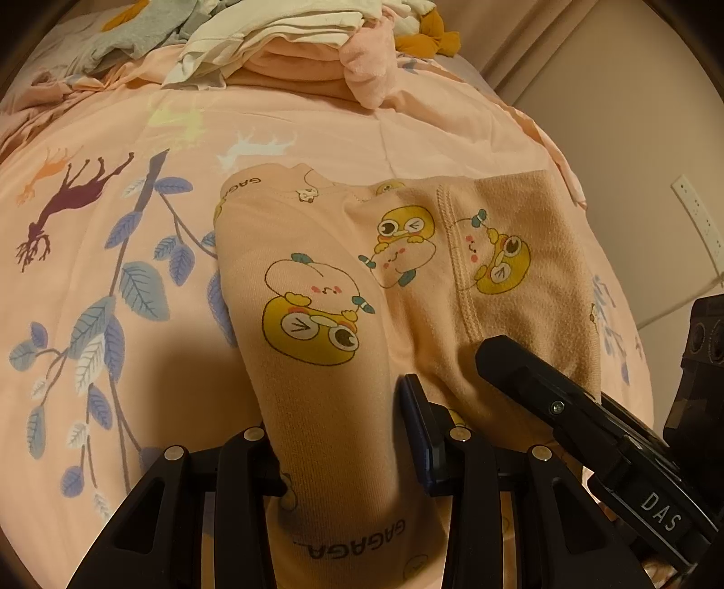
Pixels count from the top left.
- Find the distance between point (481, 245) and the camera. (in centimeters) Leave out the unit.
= 13.8
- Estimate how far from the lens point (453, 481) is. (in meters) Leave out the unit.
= 0.066
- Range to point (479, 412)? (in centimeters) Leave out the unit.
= 11.5
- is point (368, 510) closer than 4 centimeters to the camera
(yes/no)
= No
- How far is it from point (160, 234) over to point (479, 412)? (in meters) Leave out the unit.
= 0.198
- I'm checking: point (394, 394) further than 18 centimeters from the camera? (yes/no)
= No
